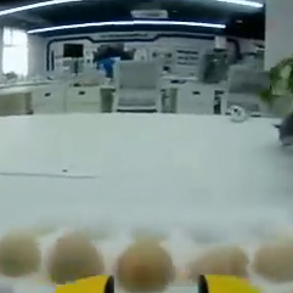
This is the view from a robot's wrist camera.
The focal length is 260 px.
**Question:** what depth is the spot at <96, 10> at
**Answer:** 5.430 meters.

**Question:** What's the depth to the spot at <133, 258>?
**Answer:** 0.164 meters.

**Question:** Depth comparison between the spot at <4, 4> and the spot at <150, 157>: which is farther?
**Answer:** The spot at <4, 4>.

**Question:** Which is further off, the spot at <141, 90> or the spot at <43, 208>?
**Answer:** The spot at <141, 90>.

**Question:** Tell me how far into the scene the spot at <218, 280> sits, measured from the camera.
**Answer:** 0.096 meters.

